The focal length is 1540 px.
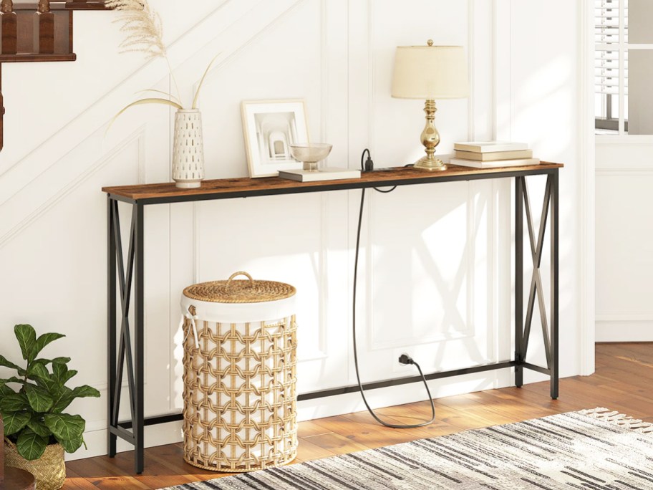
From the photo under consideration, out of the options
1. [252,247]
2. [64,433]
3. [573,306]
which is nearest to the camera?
[64,433]

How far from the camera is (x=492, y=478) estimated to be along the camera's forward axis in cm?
532

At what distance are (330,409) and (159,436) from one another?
0.87 m

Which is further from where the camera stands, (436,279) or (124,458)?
(436,279)

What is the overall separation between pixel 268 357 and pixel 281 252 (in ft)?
2.62

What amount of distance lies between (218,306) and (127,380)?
0.59 meters

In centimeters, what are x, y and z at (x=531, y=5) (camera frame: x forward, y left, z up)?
(694, -92, 108)

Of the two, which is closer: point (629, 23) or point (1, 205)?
point (1, 205)

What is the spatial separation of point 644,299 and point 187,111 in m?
3.62

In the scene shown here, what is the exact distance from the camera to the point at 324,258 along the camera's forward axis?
6356mm

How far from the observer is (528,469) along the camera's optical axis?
5.44m

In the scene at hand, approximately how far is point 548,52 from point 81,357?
106 inches

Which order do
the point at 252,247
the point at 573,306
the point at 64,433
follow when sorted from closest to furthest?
the point at 64,433
the point at 252,247
the point at 573,306

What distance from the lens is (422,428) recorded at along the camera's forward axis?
20.4 ft

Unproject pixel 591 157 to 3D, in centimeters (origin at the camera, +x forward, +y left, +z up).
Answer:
(729, -125, 41)

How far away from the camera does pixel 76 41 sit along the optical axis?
5434mm

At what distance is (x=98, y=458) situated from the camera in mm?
5712

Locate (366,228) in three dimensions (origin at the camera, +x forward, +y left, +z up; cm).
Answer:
(650, -17, 7)

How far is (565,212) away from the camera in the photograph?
727 centimetres

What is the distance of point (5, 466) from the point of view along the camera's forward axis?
15.9ft

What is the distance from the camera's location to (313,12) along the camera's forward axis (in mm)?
6138

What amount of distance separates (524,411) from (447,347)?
55 centimetres

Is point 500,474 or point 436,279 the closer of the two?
point 500,474
